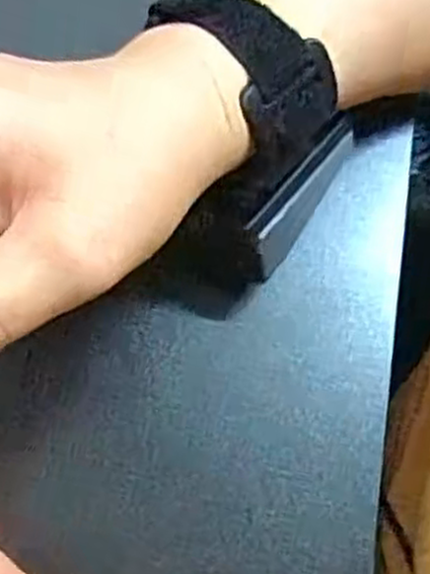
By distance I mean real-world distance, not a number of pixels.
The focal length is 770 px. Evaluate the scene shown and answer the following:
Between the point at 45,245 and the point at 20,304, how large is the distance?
1.7cm

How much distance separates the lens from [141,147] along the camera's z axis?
0.220m

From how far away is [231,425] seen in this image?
35.8 centimetres

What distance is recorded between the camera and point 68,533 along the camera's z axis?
0.315 m

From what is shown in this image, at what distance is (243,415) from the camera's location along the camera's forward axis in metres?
0.359

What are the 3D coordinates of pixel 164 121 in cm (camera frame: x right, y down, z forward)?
(-1.5, -4.8, 22.7)

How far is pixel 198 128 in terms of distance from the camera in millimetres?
232

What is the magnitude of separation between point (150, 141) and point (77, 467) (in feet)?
0.541

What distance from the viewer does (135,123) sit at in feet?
0.723

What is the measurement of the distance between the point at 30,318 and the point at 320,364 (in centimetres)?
19.4

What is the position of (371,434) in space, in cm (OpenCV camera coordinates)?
(7.2, 6.9, 36.5)

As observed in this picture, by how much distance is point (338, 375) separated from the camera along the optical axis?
0.367 m

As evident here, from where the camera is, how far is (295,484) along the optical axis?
356 mm

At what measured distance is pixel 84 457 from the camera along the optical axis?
33.1 centimetres

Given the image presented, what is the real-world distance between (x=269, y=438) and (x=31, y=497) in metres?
0.113

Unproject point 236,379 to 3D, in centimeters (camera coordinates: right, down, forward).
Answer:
(0.9, 4.4, 36.1)

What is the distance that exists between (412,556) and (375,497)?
30 millimetres

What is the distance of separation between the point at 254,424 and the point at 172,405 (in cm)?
4.0
